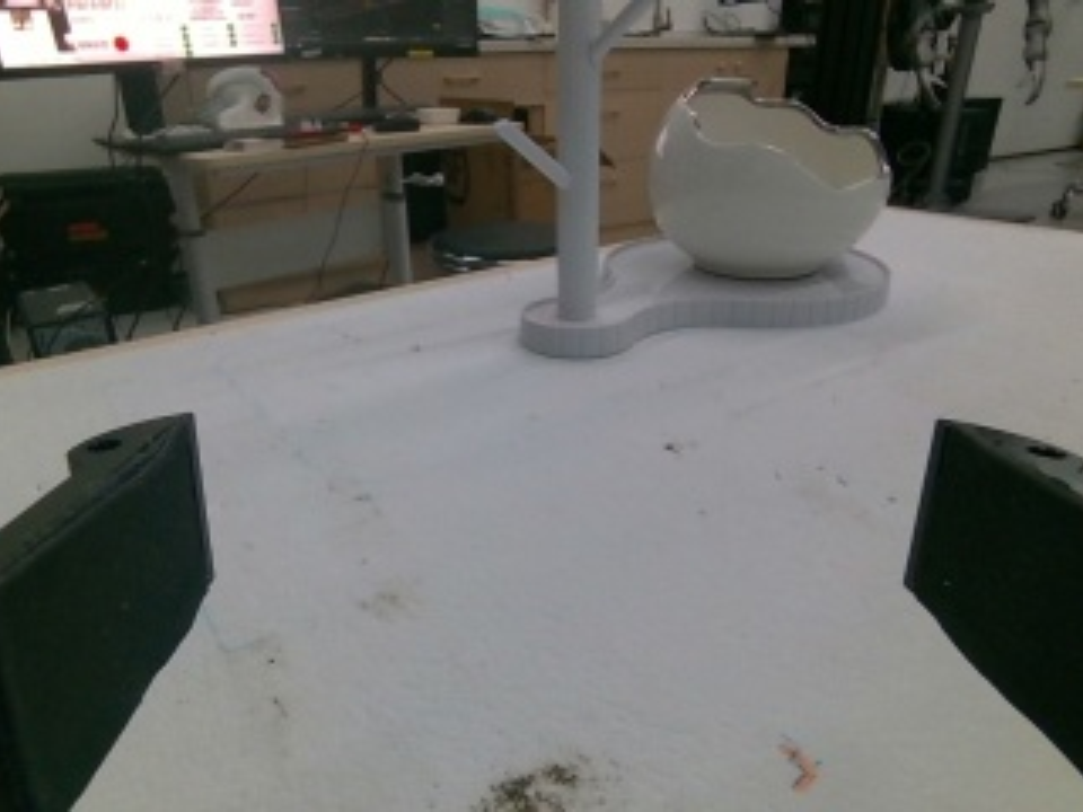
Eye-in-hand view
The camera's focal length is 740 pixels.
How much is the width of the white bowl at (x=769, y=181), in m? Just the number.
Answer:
0.122
